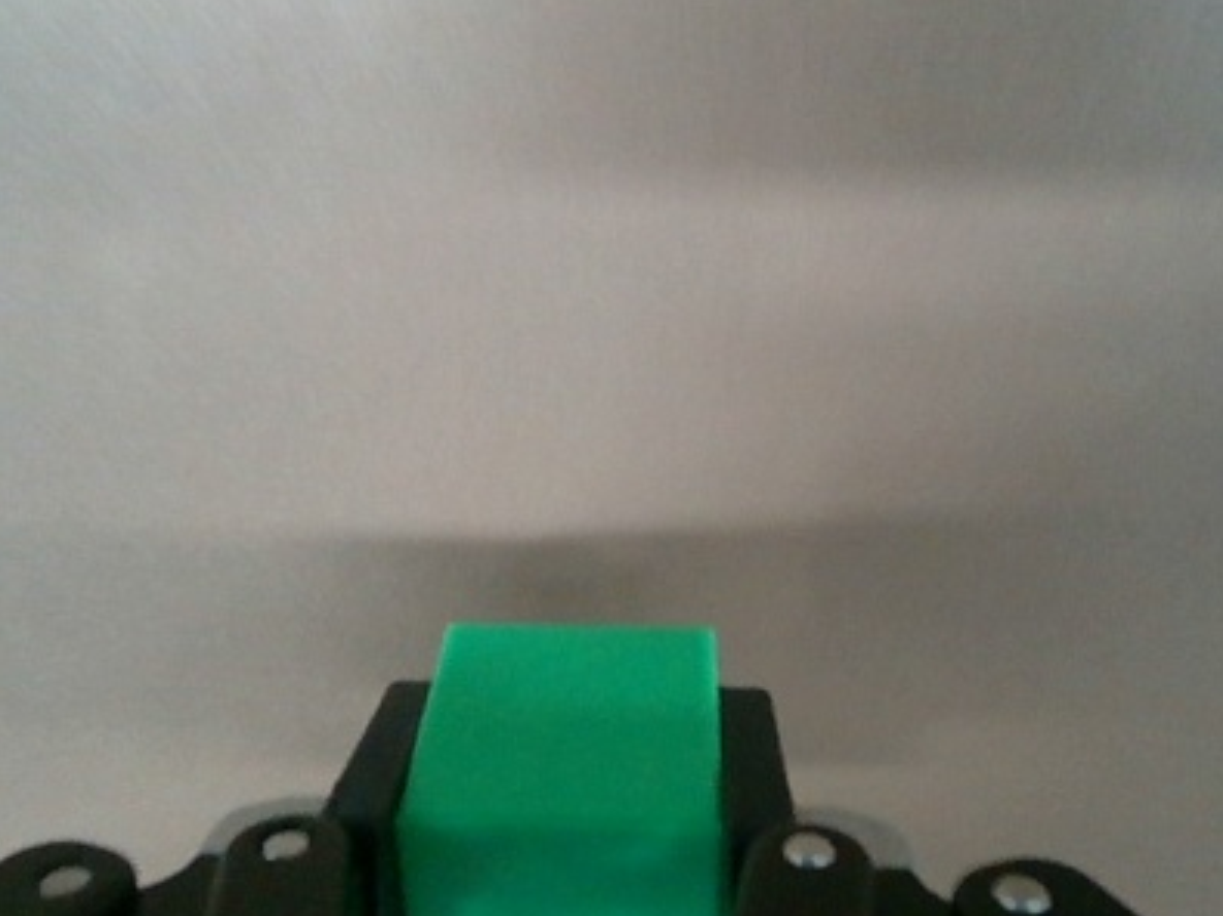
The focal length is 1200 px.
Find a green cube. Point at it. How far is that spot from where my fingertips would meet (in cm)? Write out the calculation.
Where the fingertips would meet: pixel (575, 807), depth: about 16.4 cm
Green cube: pixel (561, 812), depth: about 12.2 cm
Ahead = object depth - fingertip depth = 12.2 - 16.4 = -4.2 cm
Right of the fingertips: about 0.1 cm
Down from the fingertips: about -1.5 cm
Distance = sqrt(ahead^2 + right^2 + down^2) = sqrt((-4.2)^2 + 0.1^2 + (-1.5)^2) = 4.5 cm
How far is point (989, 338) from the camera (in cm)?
16.9
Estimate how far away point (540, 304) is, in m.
0.171
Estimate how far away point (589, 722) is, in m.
0.134
